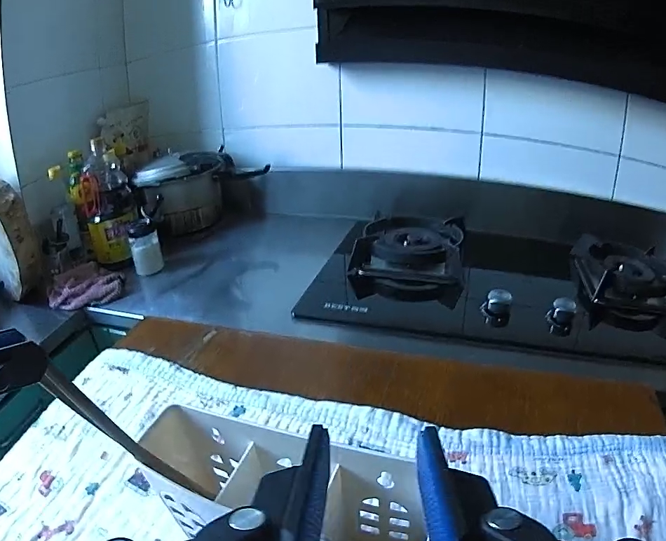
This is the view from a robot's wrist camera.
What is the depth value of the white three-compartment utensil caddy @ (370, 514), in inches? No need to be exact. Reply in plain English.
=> Looking through the camera, the white three-compartment utensil caddy @ (370, 514) is about 10 inches away.
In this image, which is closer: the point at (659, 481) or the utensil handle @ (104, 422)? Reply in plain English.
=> In the depth comparison of the point at (659, 481) and the utensil handle @ (104, 422), the closer one is the utensil handle @ (104, 422).
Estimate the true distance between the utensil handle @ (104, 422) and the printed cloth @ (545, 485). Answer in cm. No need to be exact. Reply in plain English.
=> The direct distance between the utensil handle @ (104, 422) and the printed cloth @ (545, 485) works out to 38 centimeters.
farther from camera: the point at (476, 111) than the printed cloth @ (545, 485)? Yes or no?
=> Yes.
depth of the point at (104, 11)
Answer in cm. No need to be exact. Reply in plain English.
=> From where the picture was taken, the point at (104, 11) is about 93 centimeters away.
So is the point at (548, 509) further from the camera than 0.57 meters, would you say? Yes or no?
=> No.
